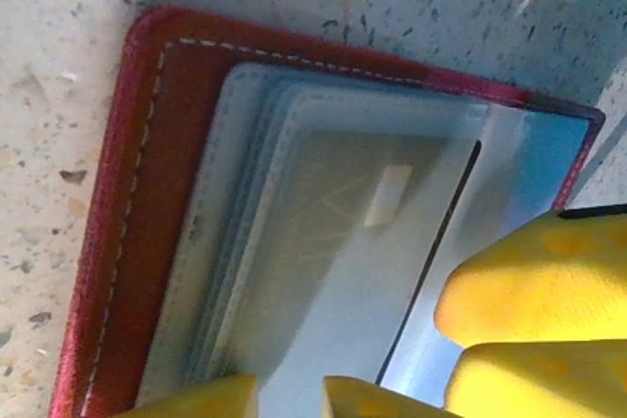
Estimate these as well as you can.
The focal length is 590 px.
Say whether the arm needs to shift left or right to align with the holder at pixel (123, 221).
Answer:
Left.
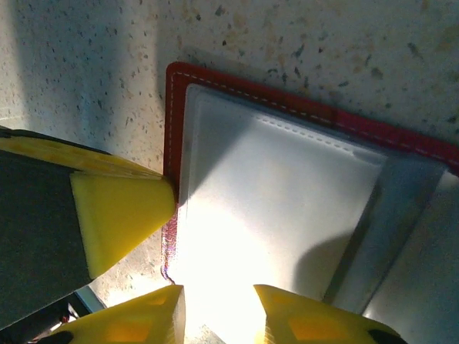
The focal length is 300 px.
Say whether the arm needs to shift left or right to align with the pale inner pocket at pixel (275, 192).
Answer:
Right.
